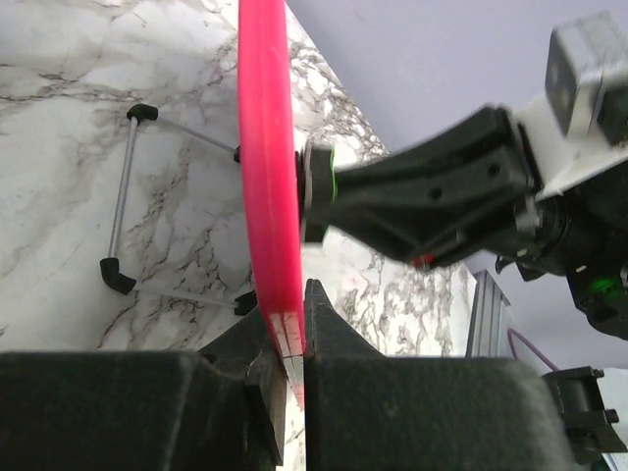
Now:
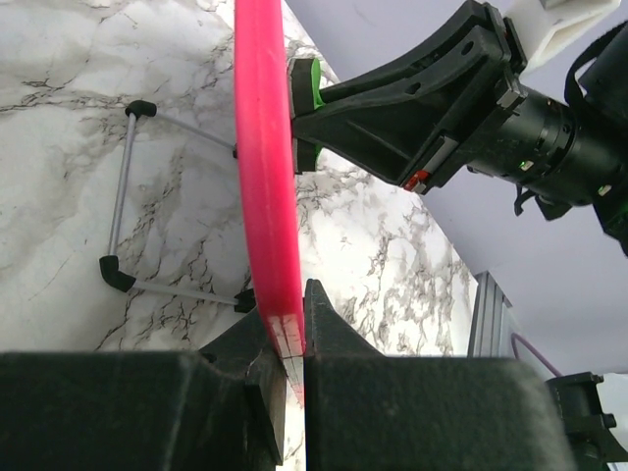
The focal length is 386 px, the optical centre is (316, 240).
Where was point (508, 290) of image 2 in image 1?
[507, 290]
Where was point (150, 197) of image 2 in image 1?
[159, 187]
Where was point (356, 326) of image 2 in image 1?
[357, 317]
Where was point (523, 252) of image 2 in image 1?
hidden
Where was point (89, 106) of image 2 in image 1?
[101, 99]
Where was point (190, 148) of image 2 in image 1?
[197, 142]
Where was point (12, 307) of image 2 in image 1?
[30, 285]
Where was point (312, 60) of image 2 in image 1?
moved
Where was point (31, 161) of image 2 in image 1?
[47, 149]
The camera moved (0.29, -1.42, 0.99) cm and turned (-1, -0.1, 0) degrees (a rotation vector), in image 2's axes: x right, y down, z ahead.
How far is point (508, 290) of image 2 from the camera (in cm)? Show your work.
Same point in image 1: (507, 290)
Lens distortion: small
With the camera's turn undone = (507, 290) rotated by (1, 0.1, 0) degrees = (507, 283)
Disparity in y = 283 − 290 = -7 px, too small to triangulate
Depth ≈ 71.8 cm
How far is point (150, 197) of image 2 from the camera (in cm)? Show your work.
Same point in image 1: (159, 187)
Lens distortion: small
With the camera's turn undone = (159, 187) rotated by (1, 0.1, 0) degrees = (159, 180)
Disparity in y = 180 − 197 = -17 px
Pixels from centre = 180 − 240 = -60 px
Depth = (focal length × move down − pixels from centre × move ahead) / disparity = (386 × (-1.42) − (-60) × 0.99) / (-17) = (-548.12 − (-59.4)) / (-17) = -488.72 / (-17) = 28.7 cm
